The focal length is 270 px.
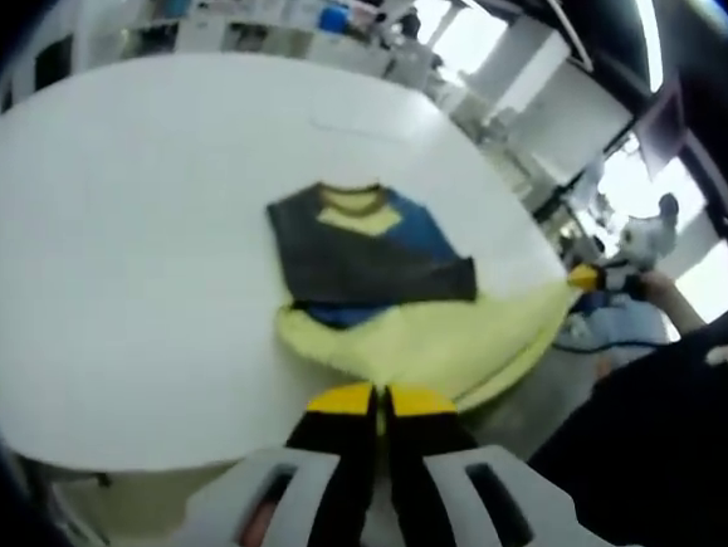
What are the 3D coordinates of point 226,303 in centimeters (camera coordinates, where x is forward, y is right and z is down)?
(27.6, -15.6, 3.4)

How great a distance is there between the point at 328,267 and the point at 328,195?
145mm

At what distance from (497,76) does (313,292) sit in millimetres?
4859

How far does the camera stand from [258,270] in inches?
12.36

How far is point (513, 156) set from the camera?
4.03m

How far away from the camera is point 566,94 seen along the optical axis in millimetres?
2807

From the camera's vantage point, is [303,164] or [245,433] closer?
[245,433]

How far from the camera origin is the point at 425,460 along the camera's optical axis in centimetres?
6.0

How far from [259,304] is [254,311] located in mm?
10

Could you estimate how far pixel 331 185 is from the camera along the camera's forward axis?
447mm

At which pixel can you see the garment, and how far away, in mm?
[367, 248], 396 mm

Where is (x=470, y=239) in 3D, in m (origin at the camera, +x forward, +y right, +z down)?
(0.552, 0.234, -0.075)

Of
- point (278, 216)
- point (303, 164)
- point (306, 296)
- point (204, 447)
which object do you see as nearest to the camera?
point (204, 447)

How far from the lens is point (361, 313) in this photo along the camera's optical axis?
32.7 centimetres

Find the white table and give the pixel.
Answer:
(116, 229)

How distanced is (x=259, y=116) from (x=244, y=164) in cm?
19.1

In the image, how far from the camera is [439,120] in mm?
987

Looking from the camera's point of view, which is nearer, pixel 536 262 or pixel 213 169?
pixel 213 169

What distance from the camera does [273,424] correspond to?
0.751 feet
